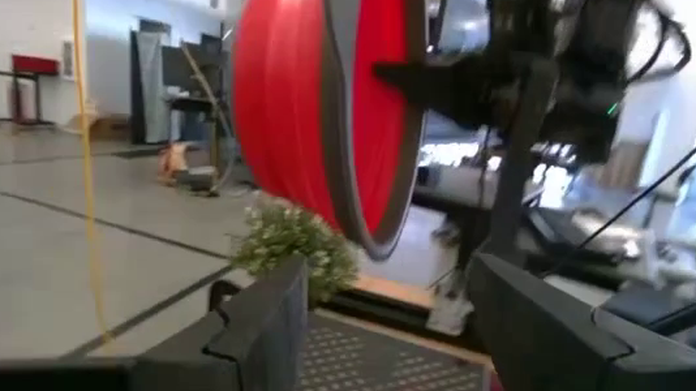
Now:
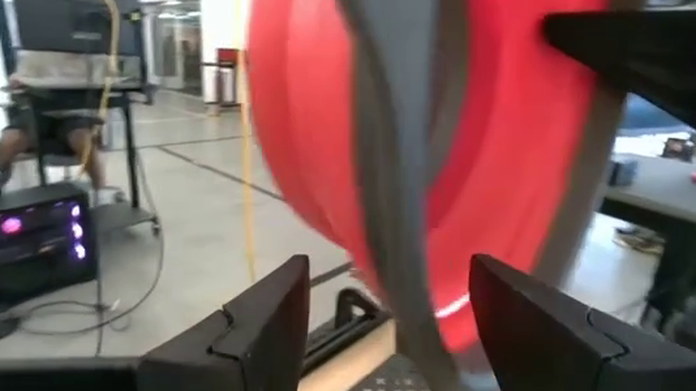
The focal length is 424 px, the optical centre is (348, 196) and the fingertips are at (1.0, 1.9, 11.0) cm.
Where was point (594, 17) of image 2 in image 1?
[402, 66]
